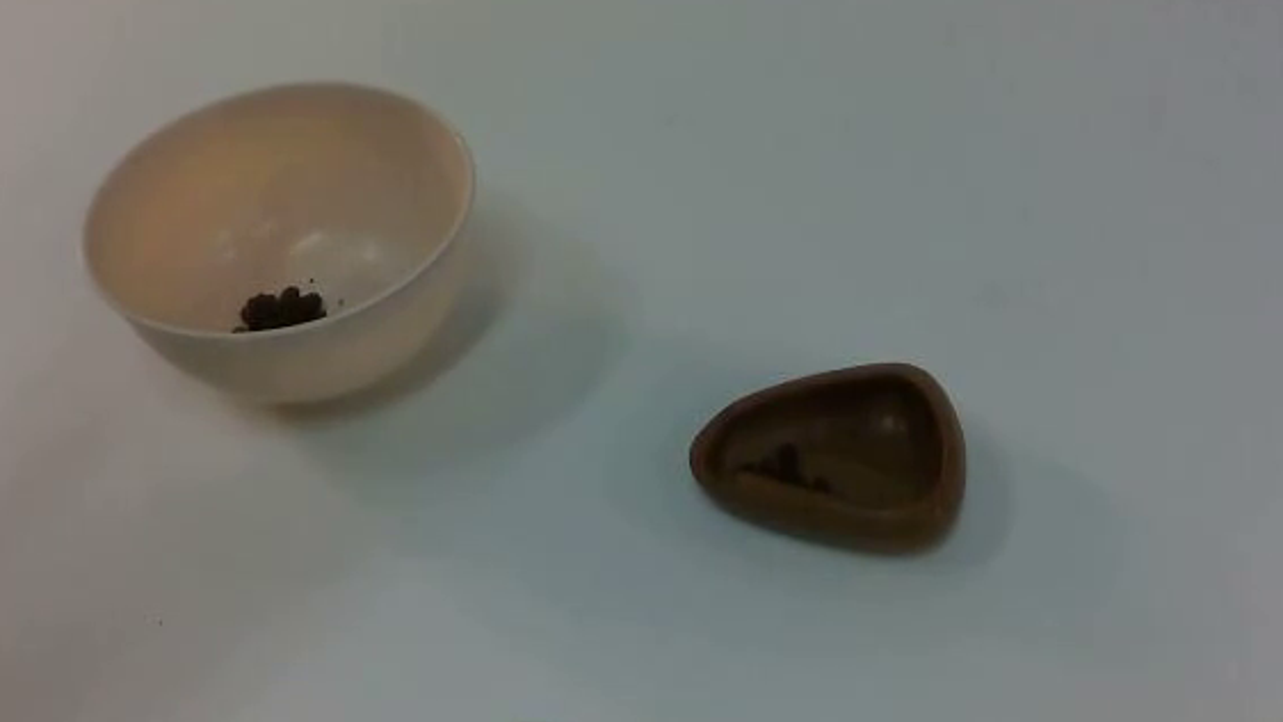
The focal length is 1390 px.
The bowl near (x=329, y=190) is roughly 13.7 cm across.
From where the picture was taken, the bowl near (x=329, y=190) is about 58.4 cm away.
